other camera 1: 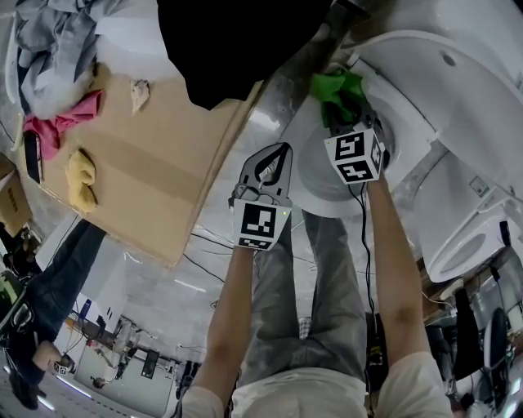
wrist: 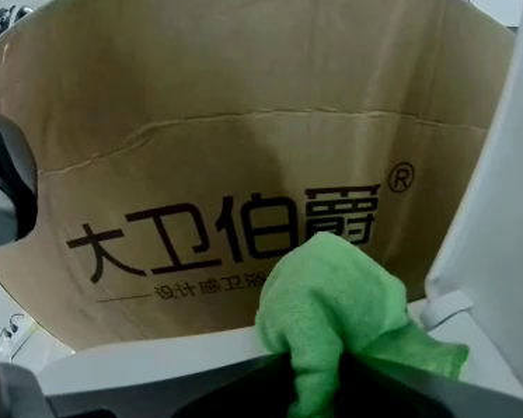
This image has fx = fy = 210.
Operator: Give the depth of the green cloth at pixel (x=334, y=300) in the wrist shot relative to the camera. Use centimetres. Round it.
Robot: 8
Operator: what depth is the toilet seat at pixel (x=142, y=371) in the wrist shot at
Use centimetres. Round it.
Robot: 11
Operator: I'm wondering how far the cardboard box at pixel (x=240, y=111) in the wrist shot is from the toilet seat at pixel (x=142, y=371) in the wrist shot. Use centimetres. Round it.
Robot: 20
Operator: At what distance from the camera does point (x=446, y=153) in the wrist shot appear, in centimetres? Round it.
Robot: 18
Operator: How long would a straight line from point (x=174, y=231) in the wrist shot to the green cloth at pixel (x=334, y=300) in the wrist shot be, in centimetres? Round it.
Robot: 17
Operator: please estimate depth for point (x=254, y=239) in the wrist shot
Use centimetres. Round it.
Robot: 22
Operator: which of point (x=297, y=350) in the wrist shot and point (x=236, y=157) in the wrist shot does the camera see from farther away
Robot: point (x=236, y=157) in the wrist shot
